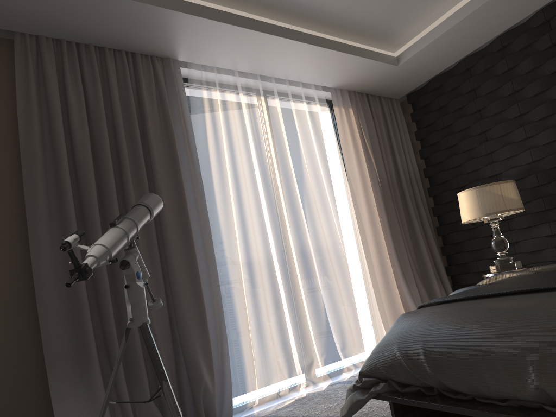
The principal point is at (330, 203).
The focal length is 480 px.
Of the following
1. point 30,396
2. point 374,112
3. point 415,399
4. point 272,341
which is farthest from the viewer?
point 374,112

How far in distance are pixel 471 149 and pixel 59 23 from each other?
130 inches

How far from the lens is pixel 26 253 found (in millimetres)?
2599

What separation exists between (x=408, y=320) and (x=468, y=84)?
2.83 meters

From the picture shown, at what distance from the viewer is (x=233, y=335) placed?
126 inches

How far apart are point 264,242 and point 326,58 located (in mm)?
1543

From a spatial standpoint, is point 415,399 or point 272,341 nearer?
point 415,399

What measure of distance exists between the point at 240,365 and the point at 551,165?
273 cm

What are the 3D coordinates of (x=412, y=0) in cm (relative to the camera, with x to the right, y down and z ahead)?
(62, -151, 356)

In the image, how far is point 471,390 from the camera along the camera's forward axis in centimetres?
167

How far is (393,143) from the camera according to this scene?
477cm

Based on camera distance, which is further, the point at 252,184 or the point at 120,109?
the point at 252,184

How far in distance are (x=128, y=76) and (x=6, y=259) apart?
1.32 meters

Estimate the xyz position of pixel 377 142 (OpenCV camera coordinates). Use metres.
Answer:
(0.45, -0.59, 4.59)

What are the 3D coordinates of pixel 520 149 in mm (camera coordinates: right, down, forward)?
(1560, -448, 3911)

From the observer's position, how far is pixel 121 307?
2.70 metres

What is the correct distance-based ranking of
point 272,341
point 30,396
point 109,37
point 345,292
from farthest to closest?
point 345,292 → point 272,341 → point 109,37 → point 30,396

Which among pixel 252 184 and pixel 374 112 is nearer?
pixel 252 184

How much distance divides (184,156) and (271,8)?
119 cm

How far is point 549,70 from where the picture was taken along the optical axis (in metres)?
3.65

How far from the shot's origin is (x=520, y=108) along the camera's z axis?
12.7ft

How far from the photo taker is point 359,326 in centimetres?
398

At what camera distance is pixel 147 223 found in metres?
2.92
